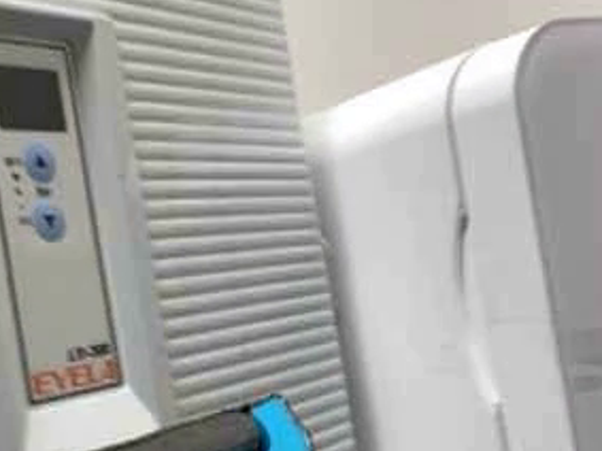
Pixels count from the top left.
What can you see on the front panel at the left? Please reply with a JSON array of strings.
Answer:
["dark display", "up arrow button", "down arrow button", "printed lettering"]
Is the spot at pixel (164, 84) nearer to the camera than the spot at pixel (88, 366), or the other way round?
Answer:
the spot at pixel (88, 366)
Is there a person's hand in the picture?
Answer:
No, there is no hand in view.
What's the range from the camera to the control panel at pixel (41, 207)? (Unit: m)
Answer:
approx. 0.279 m
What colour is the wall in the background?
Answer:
Beige
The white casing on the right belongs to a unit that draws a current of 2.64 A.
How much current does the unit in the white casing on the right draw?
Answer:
2.64 A
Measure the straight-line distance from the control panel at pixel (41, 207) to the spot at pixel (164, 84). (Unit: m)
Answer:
approx. 0.073 m
